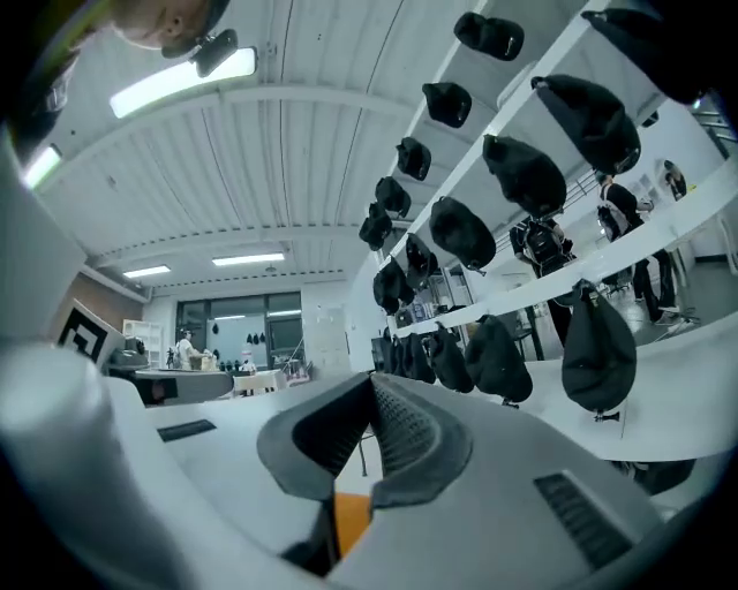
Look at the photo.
What is the depth value of pixel <236, 150>? [centimetres] Digits only.
=> 122
Now find how far pixel <354, 369> is from pixel <503, 167>. [centimetres] Digits only.
=> 395
Is pixel <354, 369> more in the foreground than pixel <460, 225>? Answer yes or no.
=> No.
Could you estimate how far pixel <503, 167> is from the camera? [centimetres] Digits only.
=> 26
Out of pixel <228, 173> and pixel <298, 233>, which one is the farther away?
=> pixel <298, 233>
How far apart are pixel <298, 233> and pixel <228, 173> in real space, point to point? [centimetres] Digits only.
=> 130
How far into the scene is pixel <321, 272>, counting from the camera? [centimetres] Digits only.
=> 454
